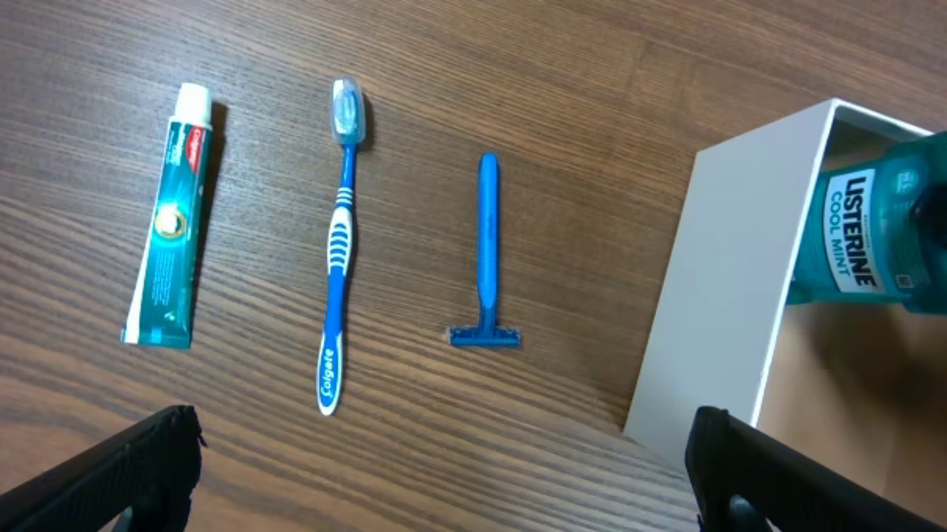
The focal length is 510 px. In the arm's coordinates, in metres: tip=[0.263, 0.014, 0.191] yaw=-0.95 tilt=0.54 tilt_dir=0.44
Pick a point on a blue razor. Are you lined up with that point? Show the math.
Blue razor: pixel (486, 335)
Going straight down, the gripper lands at: (408, 334)
Gap right in the image ≈ 0.044 m
Gap up in the image ≈ 0.000 m
Image right, in the arm's axes = (cos(yaw), sin(yaw)) = (cos(-0.95), sin(-0.95)) = (0.582, -0.813)
Image up, in the arm's axes = (-sin(yaw), cos(yaw)) = (0.813, 0.582)
Move = gap right × image right + gap up × image up = 0.044 × (0.582, -0.813) + 0.000 × (0.813, 0.582) = (0.026, -0.036) m
New position = tip + move = (0.263, 0.014) + (0.026, -0.036) = (0.289, -0.022) m
Length of the move = √(0.026² + (-0.036)²) = 0.044 m
Lined up (within 0.02 m)? 0.044 ≥ 0.02, so no
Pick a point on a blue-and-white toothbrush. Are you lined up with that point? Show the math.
Blue-and-white toothbrush: pixel (346, 93)
Going straight down, the gripper lands at: (408, 334)
Gap right in the image ≈ -0.037 m
Gap up in the image ≈ 0.136 m
Image right, in the arm's axes = (cos(yaw), sin(yaw)) = (cos(-0.95), sin(-0.95)) = (0.582, -0.813)
Image up, in the arm's axes = (-sin(yaw), cos(yaw)) = (0.813, 0.582)
Move = gap right × image right + gap up × image up = -0.037 × (0.582, -0.813) + 0.136 × (0.813, 0.582) = (0.089, 0.109) m
New position = tip + move = (0.263, 0.014) + (0.089, 0.109) = (0.352, 0.123) m
Length of the move = √(0.089² + 0.109²) = 0.141 m
Lined up (within 0.02 m)? 0.141 ≥ 0.02, so no
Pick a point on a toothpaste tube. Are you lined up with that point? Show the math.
Toothpaste tube: pixel (158, 318)
Going straight down, the gripper lands at: (408, 334)
Gap right in the image ≈ -0.136 m
Gap up in the image ≈ 0.010 m
Image right, in the arm's axes = (cos(yaw), sin(yaw)) = (cos(-0.95), sin(-0.95)) = (0.582, -0.813)
Image up, in the arm's axes = (-sin(yaw), cos(yaw)) = (0.813, 0.582)
Move = gap right × image right + gap up × image up = -0.136 × (0.582, -0.813) + 0.010 × (0.813, 0.582) = (-0.071, 0.116) m
New position = tip + move = (0.263, 0.014) + (-0.071, 0.116) = (0.192, 0.130) m
Length of the move = √((-0.071)² + 0.116²) = 0.136 m
Lined up (within 0.02 m)? 0.136 ≥ 0.02, so no
